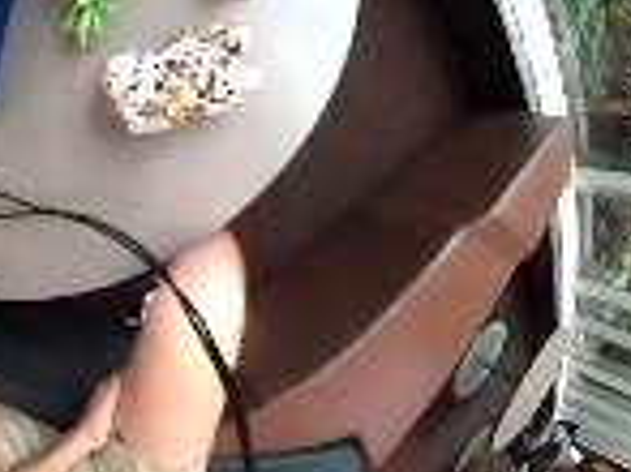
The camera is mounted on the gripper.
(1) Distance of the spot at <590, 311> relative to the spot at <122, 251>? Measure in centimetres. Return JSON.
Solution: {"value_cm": 329.1}
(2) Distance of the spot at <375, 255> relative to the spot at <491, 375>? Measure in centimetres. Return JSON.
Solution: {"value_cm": 220.6}
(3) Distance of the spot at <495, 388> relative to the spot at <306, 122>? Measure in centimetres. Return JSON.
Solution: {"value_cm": 296.6}
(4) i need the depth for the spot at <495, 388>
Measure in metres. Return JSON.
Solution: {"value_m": 2.470}
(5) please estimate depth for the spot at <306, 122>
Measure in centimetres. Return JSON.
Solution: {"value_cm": 44.5}
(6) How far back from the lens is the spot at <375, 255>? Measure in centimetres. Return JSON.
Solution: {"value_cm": 87.3}
